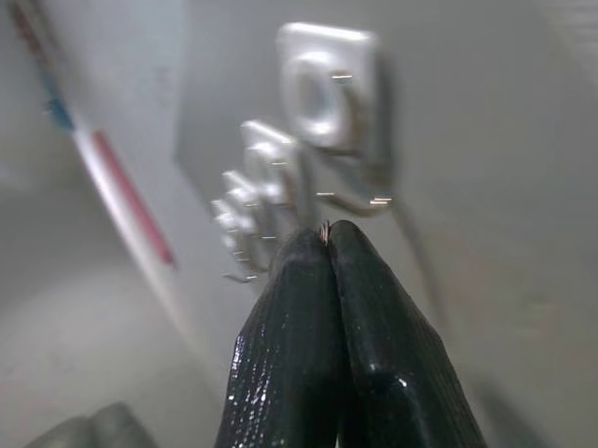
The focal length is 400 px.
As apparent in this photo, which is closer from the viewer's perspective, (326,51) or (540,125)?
(540,125)

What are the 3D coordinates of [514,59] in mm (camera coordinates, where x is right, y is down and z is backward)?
(40, -30, -73)

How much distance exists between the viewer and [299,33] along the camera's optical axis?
0.118 m

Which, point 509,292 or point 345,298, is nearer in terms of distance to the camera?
point 345,298

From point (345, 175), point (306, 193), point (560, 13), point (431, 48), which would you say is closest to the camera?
point (560, 13)

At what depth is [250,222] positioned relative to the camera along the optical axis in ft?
0.802

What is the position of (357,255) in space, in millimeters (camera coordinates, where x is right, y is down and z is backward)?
(11, 6, -78)

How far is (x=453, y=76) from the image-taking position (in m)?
0.085

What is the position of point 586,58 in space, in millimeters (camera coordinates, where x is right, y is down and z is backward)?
(47, -27, -64)

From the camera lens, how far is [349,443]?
0.061 metres

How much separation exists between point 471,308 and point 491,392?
0.031m

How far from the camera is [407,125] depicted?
0.338 ft

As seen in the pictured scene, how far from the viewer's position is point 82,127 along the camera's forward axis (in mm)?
828

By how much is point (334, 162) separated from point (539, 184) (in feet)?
0.235

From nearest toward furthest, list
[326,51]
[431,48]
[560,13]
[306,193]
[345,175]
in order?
1. [560,13]
2. [431,48]
3. [326,51]
4. [345,175]
5. [306,193]

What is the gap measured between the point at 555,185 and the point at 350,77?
59 mm

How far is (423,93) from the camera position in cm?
9.4

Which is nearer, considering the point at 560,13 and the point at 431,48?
the point at 560,13

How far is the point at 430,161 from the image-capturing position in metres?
0.102

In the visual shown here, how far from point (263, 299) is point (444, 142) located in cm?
5.8

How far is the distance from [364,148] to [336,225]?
35 mm

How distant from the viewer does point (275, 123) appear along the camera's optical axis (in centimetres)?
16.5

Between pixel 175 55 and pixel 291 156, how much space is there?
0.395 ft
